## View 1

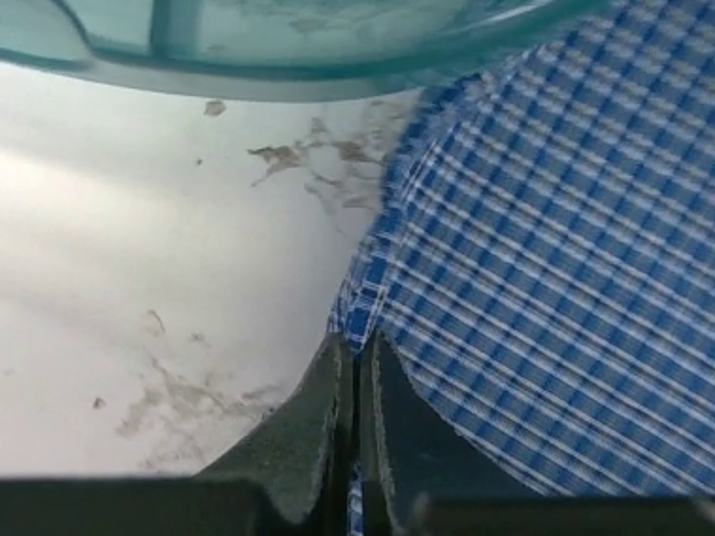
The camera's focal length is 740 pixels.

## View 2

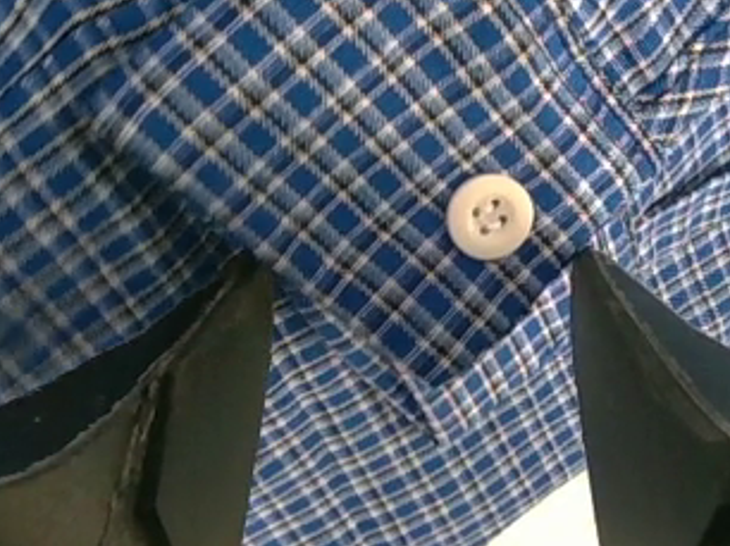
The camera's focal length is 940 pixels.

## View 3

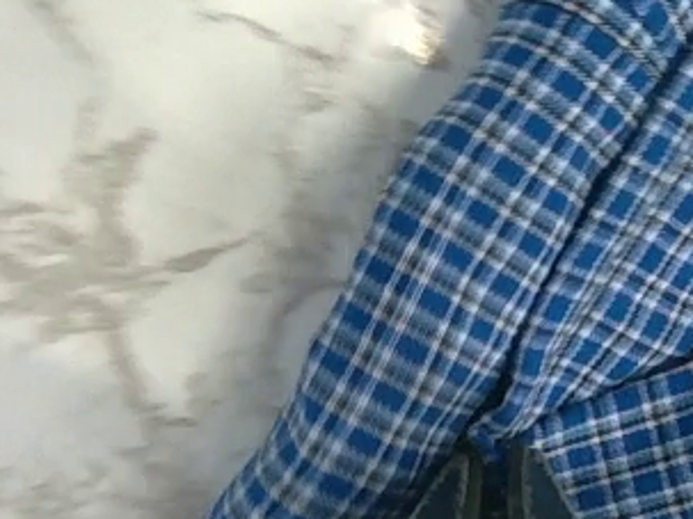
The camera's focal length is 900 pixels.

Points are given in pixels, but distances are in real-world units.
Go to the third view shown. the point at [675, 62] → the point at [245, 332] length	3.1 inches
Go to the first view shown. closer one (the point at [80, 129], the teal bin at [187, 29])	the teal bin at [187, 29]
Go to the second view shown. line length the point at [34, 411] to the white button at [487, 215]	2.6 inches
